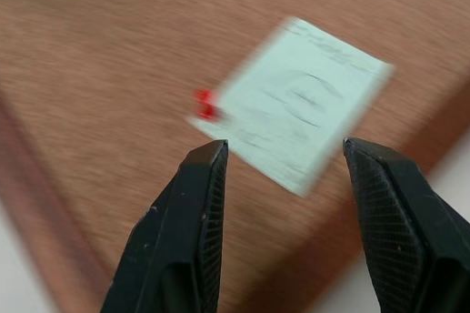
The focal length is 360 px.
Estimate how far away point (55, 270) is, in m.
0.109
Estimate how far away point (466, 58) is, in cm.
16.6
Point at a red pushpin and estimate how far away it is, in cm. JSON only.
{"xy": [207, 111], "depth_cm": 14.1}
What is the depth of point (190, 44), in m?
0.162
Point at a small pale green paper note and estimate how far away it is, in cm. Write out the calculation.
Position in the image: (290, 105)
Edge pixels: (246, 63), (345, 132)
Size in the image = √((345 − 246)² + (132 − 63)²) = 121 px
Actual size ≈ 5.2 cm
Depth = focal length × actual size / size in the image = 360 × 5.2 / 121 = 15.5 cm
